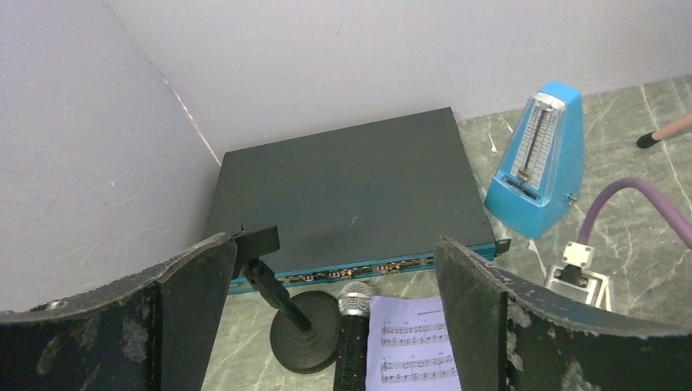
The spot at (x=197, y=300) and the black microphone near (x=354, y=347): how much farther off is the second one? 32.0cm
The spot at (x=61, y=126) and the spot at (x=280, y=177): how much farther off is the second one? 21.8cm
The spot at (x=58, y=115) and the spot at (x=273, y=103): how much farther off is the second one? 24.9cm
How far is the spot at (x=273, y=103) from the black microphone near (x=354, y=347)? 44.5cm
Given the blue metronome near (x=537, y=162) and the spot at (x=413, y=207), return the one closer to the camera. the blue metronome near (x=537, y=162)
